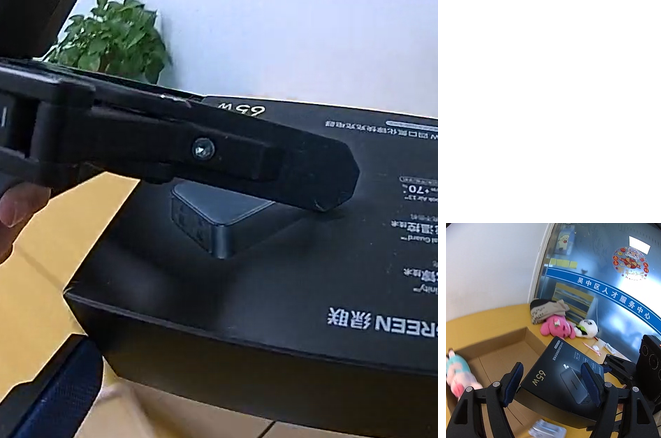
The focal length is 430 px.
- What distance is pixel 201,196 from the camera at? Measure in meters.
- About 0.108 metres.
- pixel 254,89 vs pixel 201,165, which is further away
- Pixel 254,89.
- I want the depth gap: how far behind the box at 325,256 is pixel 203,0? Measure in meters.
- About 1.047 metres.
- Tell me the distance from the viewpoint to pixel 321,373. Measure in meters.
- About 0.082 metres.
- Check: pixel 325,357 nearer than 0.042 metres to camera? Return a boolean.
- False
- Depth of pixel 33,300 from the viewer? Measure in meters.
- About 0.509 metres.
- How far apart, point to point, are pixel 33,300 and the box at 325,256? Measure in meters.
- About 0.499 metres.
- What's the spatial distance between pixel 201,196 and pixel 201,165? Measure in meters.
- About 0.018 metres.
